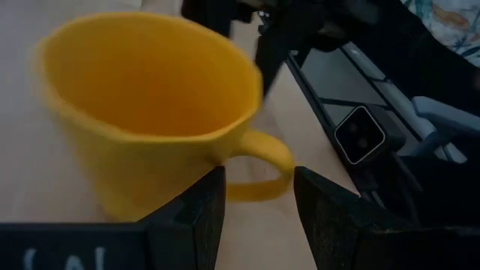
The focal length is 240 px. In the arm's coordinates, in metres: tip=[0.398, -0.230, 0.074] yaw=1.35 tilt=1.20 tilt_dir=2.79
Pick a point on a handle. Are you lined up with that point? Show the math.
Handle: at (259, 169)
Where the gripper would land if lowered straight down: (224, 244)
Error right in the image ≈ 0.025 m
Error up in the image ≈ 0.065 m
Image right, in the arm's axes = (cos(yaw), sin(yaw)) = (cos(1.35), sin(1.35)) = (0.219, 0.976)
Image up, in the arm's axes = (-sin(yaw), cos(yaw)) = (-0.976, 0.219)
Move = error right · image right + error up · image up = 0.025 · (0.219, 0.976) + 0.065 · (-0.976, 0.219) = (-0.058, 0.039) m
Target = tip + move = (0.398, -0.230) + (-0.058, 0.039) = (0.340, -0.191) m
Length of the move = √((-0.058)² + 0.039²) = 0.070 m
Lined up (within 0.02 m)? 0.070 ≥ 0.02, so no
